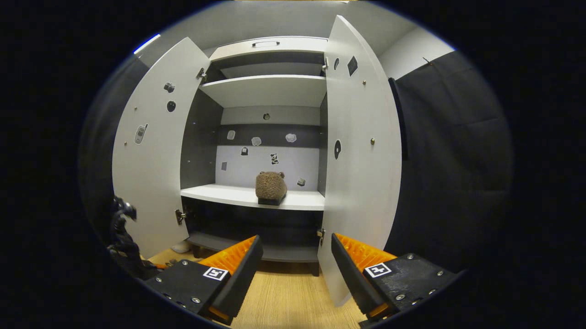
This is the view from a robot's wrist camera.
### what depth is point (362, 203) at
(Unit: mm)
Looks like 173 millimeters.

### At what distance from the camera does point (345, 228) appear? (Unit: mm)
212 millimeters.

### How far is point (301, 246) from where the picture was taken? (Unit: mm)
It's about 428 millimeters away.

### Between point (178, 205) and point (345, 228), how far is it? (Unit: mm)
I get 485 millimeters.

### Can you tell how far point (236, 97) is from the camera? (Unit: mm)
It's roughly 534 millimeters from the lens.

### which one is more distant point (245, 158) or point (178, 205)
Point (245, 158) is farther.

